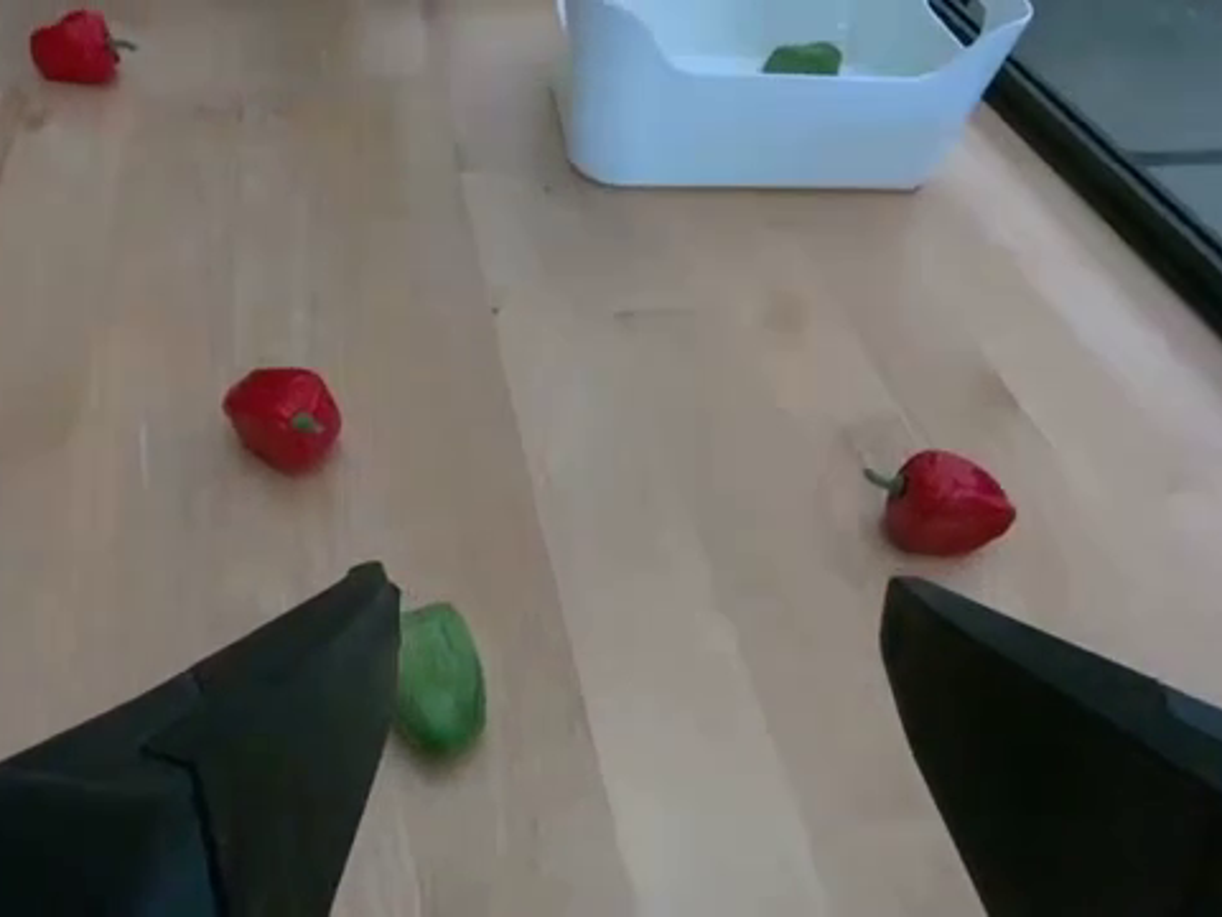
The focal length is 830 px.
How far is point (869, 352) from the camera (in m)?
0.317
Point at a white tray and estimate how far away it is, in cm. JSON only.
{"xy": [678, 115], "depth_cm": 34.1}
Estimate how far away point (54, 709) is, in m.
0.205
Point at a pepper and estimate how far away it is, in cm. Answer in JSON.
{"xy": [948, 510], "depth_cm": 24.6}
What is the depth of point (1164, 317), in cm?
34.7
